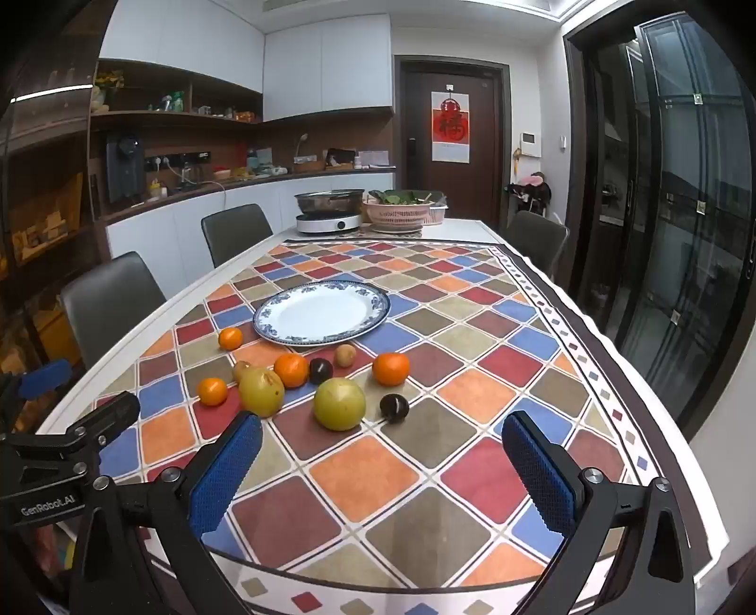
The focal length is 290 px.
**For a vector drawn from the tan round fruit near (261, 387) to the orange fruit near (390, 366) in image coordinates, does its horizontal component point left or right?**
right

**Cutting a strip off one side of this photo to lose the tan round fruit near (261, 387) but keep the orange fruit near (390, 366), which side should I cut, right or left?**
left

